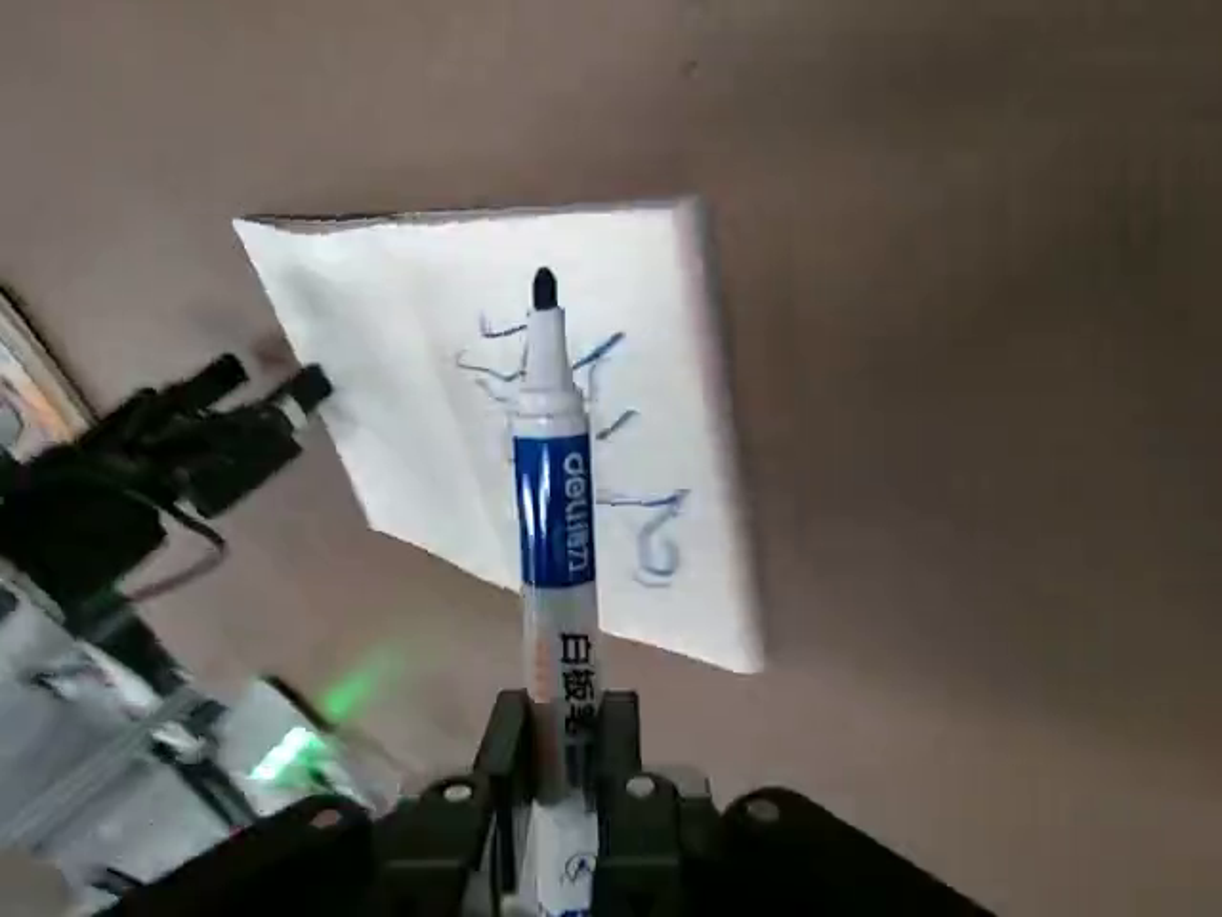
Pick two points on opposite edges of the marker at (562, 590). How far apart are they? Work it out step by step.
Physical size ~ 1.3 cm
Edges: (523, 592), (594, 589)
Apparent size = sqrt((594 - 523)**2 + (592 - 589)**2) = 71 px
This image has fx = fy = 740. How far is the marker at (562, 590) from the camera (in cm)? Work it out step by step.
Distance = focal length * physical size / apparent size = 740 * 1.3 / 71 = 13.5 cm
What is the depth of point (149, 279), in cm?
50.6
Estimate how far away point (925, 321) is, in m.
0.210
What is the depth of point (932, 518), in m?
0.242
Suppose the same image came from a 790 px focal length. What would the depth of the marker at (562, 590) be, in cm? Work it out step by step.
Distance = focal length * physical size / apparent size = 790 * 1.3 / 71 = 14.5 cm
